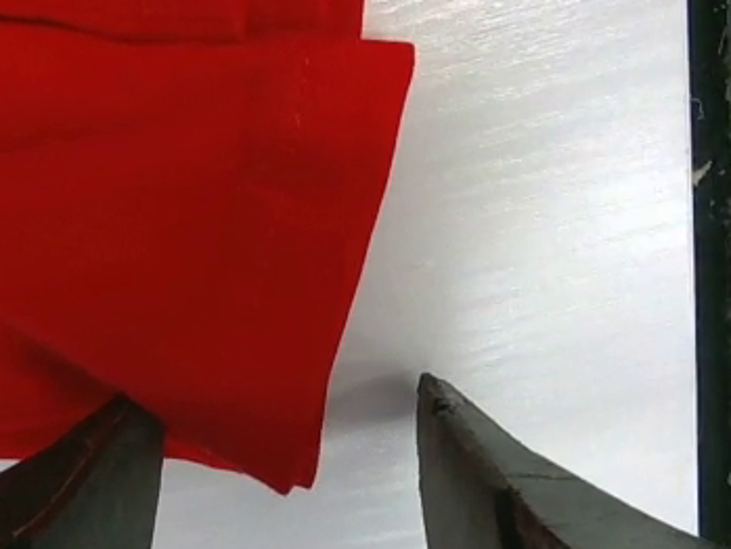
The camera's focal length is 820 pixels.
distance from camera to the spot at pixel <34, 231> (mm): 123
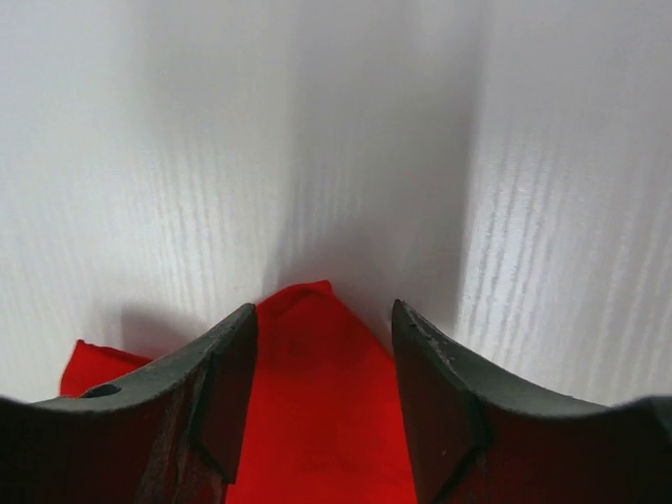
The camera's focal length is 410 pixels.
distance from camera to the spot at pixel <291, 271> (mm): 151
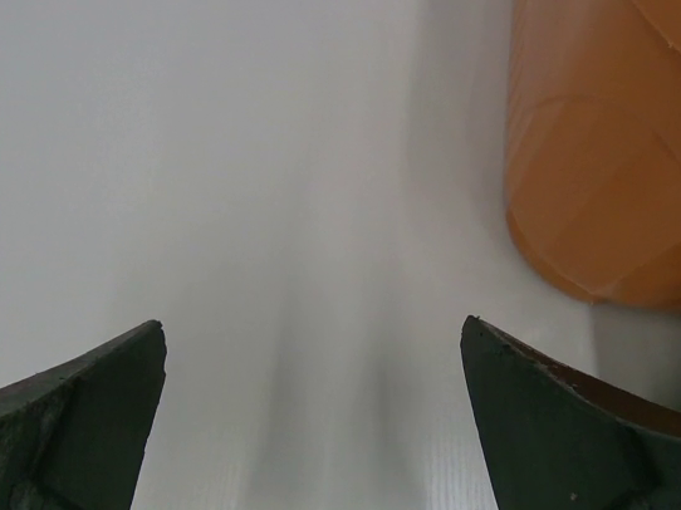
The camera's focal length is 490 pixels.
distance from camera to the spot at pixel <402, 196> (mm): 288
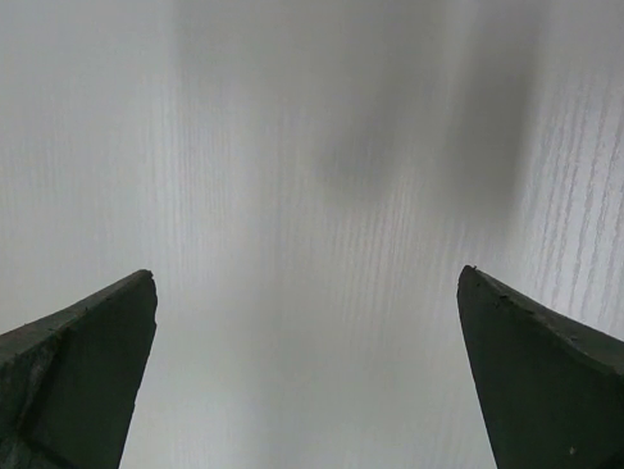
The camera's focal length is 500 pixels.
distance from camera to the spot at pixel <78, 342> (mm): 99
